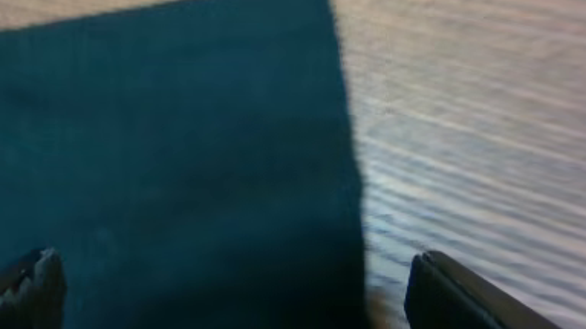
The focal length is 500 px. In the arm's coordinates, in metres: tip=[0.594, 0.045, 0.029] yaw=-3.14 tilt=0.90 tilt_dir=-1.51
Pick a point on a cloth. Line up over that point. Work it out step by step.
Cloth: pixel (121, 136)
Where the gripper would land: (244, 293)
Error right in the image: about -0.037 m
Error up in the image: about 0.044 m
Image right, in the arm's axes = (cos(yaw), sin(yaw)) = (cos(-3.14), sin(-3.14)) = (-1.000, -0.002)
Image up, in the arm's axes = (-sin(yaw), cos(yaw)) = (0.002, -1.000)
Move = error right * image right + error up * image up = -0.037 * (-1.000, -0.002) + 0.044 * (0.002, -1.000) = (0.037, -0.044) m
New position = tip + move = (0.594, 0.045) + (0.037, -0.044) = (0.631, 0.001) m
Distance to move = sqrt(0.037^2 + (-0.044)^2) = 0.057 m
Already lined up (within 0.02 m)? 0.057 >= 0.02, so no
